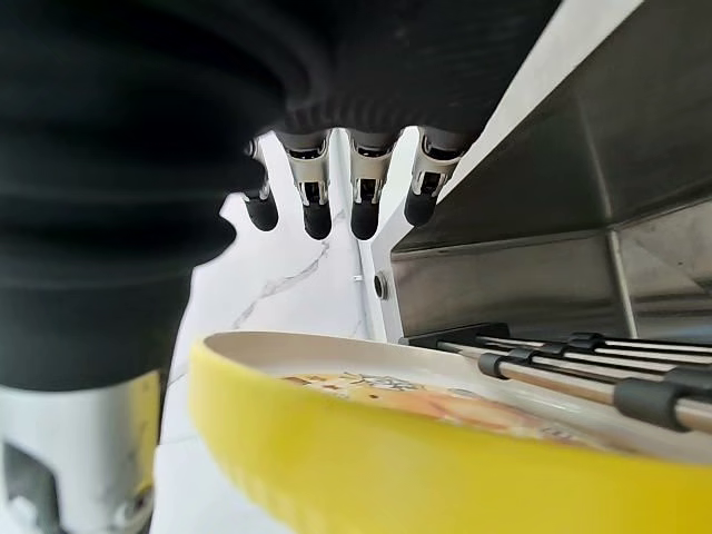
What's the camera's distance to the point at (542, 393)? around 14.4 cm
Say which is more distant from the camera: the point at (550, 73) or the point at (398, 90). the point at (550, 73)
How far is the point at (361, 476) from where the picture was taken? around 6.8 cm
Find the distance between the point at (487, 363) and the camera. around 17.7 cm
how far apart the point at (398, 90) and the point at (361, 476) around 7.7 cm
Please determine whether the point at (369, 325) is closer to the camera than the point at (470, 26). (Y/N) N
